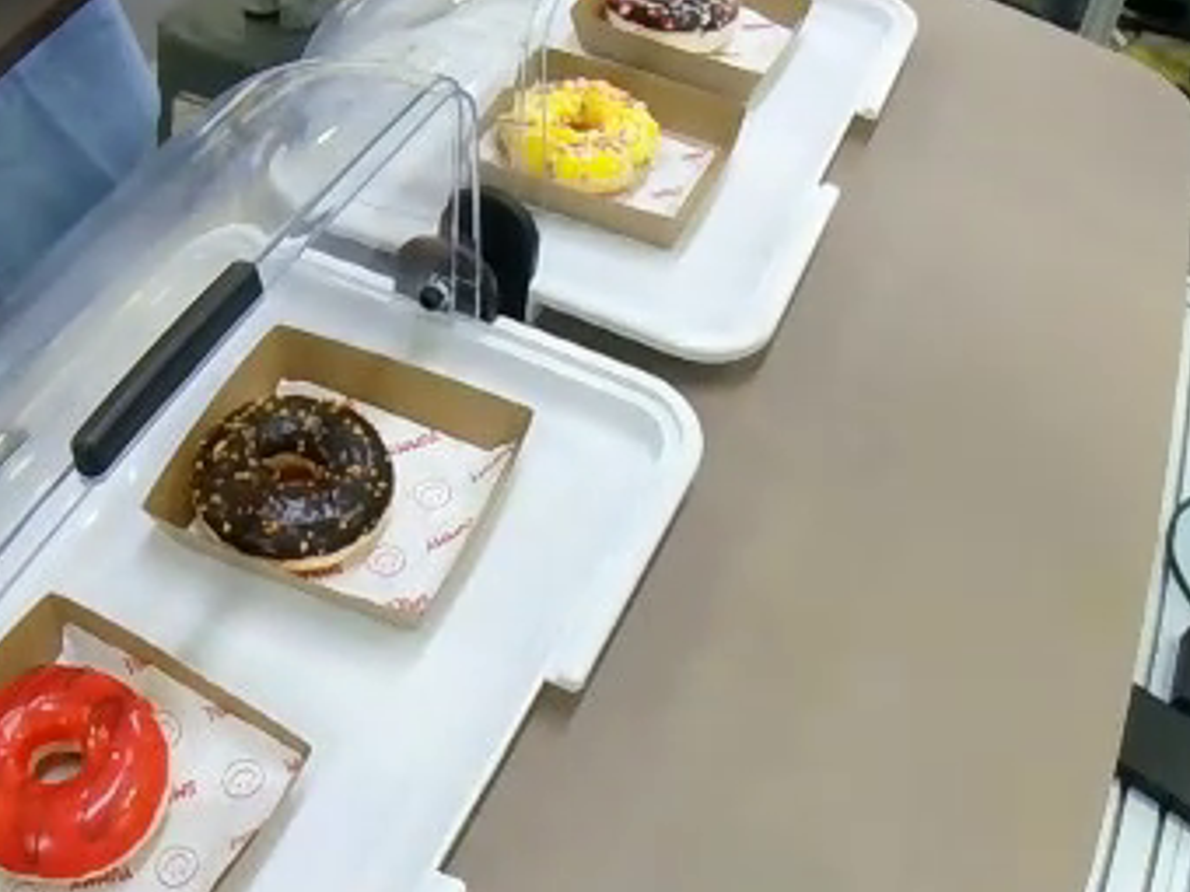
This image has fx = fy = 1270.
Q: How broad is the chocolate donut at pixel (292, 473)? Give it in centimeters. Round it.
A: I'd put it at 9 cm.
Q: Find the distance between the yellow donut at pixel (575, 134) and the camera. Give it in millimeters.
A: 718 mm, roughly.
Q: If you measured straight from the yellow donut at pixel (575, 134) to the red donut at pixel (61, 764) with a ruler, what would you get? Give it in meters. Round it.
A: It comes to 0.47 m.
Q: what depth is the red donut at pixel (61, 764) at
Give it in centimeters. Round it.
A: Looks like 50 cm.
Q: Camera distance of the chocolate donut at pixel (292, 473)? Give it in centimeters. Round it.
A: About 57 cm from the camera.
